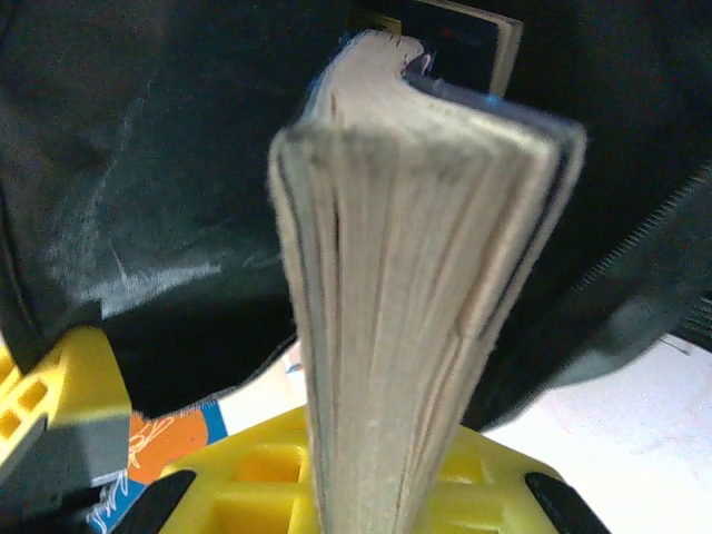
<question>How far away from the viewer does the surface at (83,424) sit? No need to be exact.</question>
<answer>161 millimetres</answer>
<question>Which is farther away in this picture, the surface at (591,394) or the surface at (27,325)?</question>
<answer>The surface at (591,394)</answer>
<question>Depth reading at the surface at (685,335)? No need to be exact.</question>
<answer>206 millimetres</answer>
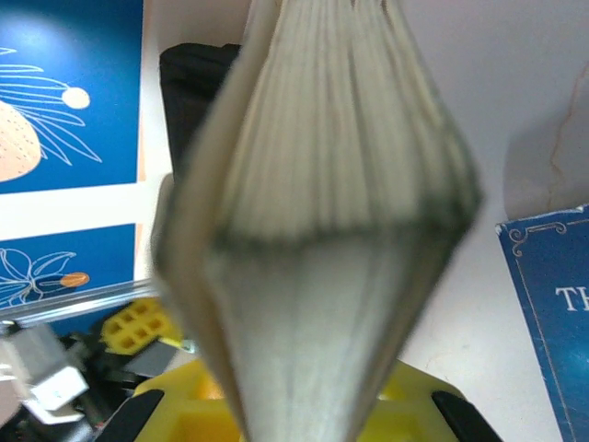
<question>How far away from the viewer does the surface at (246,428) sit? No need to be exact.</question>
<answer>55 millimetres</answer>
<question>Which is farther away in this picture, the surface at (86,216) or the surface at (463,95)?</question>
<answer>The surface at (86,216)</answer>
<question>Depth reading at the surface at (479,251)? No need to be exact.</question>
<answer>255 millimetres</answer>
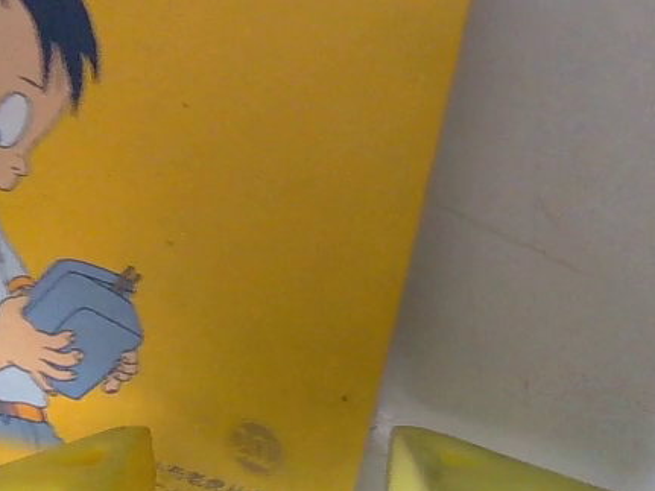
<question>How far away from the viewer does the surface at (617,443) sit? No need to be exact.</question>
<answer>99 millimetres</answer>
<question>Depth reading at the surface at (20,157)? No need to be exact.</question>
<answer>99 millimetres</answer>
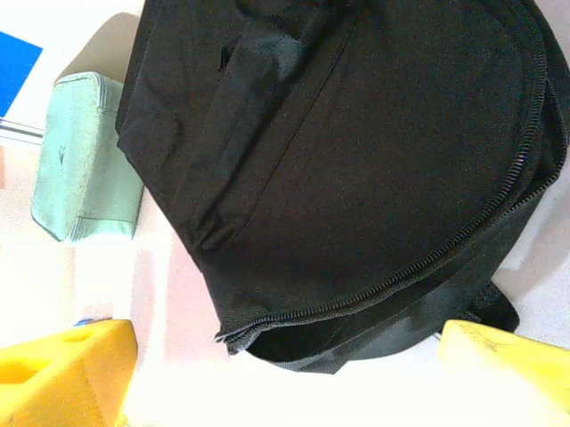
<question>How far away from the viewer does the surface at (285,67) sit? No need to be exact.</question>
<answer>261 millimetres</answer>
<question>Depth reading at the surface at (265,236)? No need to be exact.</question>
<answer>286 millimetres</answer>
